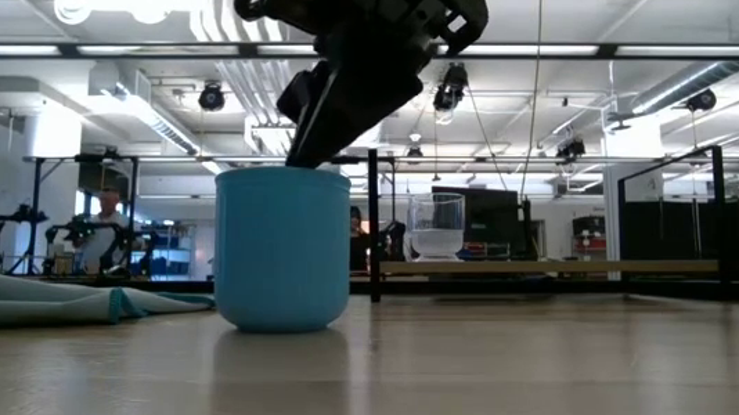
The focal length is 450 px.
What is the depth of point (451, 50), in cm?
23.1
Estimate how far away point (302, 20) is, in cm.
29.6
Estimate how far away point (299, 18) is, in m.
0.295
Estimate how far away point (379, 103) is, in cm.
25.7
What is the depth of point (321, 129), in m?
0.250
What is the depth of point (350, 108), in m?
0.255
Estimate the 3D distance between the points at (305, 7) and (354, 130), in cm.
9.4
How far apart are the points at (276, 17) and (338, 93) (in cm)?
8.7
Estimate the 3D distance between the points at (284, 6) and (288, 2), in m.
0.005
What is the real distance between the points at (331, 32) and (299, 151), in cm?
6.9
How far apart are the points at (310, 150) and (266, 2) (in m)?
0.111
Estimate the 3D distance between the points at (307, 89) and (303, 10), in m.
0.049
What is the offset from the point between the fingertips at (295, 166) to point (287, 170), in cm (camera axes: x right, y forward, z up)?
-0.6, 0.9, -0.1
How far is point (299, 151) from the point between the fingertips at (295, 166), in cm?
1.6
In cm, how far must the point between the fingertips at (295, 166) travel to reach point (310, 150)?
1.7
